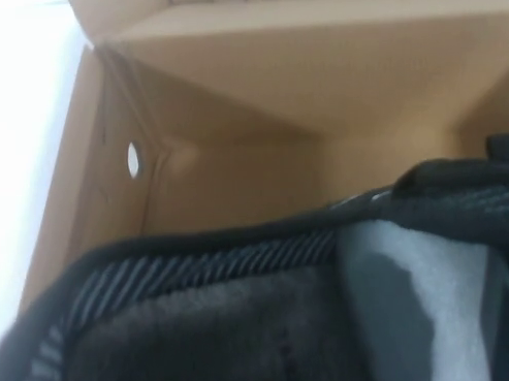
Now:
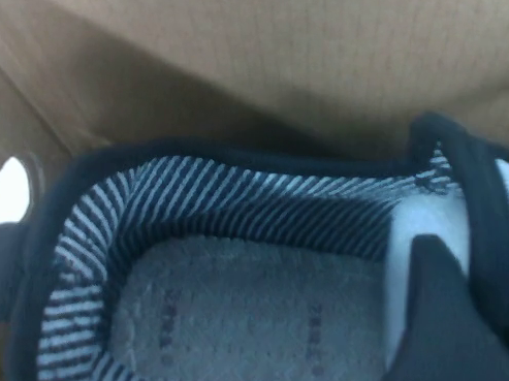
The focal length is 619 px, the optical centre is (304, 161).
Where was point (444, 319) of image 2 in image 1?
on the gripper
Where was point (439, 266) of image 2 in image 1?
on the gripper
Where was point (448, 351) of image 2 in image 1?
on the gripper
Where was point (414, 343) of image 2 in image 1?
on the gripper
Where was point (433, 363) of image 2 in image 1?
on the gripper
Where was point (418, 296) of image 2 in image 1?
on the gripper
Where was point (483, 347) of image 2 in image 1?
on the gripper
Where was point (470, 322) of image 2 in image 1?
on the gripper
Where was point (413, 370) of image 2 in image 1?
on the gripper
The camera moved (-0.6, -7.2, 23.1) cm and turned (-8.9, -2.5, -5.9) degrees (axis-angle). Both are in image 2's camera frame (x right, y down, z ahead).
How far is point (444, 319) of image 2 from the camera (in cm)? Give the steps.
Same point in image 1: it moves with the camera, so can't triangulate
Depth ≈ 8.4 cm
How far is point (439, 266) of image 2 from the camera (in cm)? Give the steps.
Same point in image 1: it moves with the camera, so can't triangulate
Depth ≈ 10.0 cm
